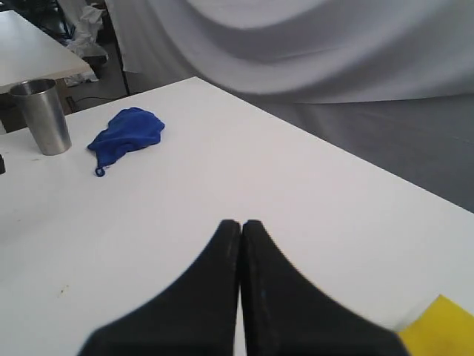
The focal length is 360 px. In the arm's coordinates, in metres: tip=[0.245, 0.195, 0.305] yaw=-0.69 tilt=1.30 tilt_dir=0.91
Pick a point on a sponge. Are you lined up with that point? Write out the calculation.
Sponge: pixel (438, 331)
Where the gripper would land if lowered vertically: below the image
Gap right in the image ~ 0.189 m
Gap up in the image ~ 0.128 m
Image right, in the arm's axes = (cos(yaw), sin(yaw)) = (cos(-0.69), sin(-0.69)) = (0.771, -0.637)
Image up, in the arm's axes = (-sin(yaw), cos(yaw)) = (0.637, 0.771)
Move = gap right * image right + gap up * image up = 0.189 * (0.771, -0.637) + 0.128 * (0.637, 0.771) = (0.227, -0.022) m
New position = tip + move = (0.245, 0.195) + (0.227, -0.022) = (0.472, 0.173) m
Length of the move = sqrt(0.227**2 + (-0.022)**2) = 0.228 m
Lined up (within 0.02 m)? 0.228 >= 0.02, so no
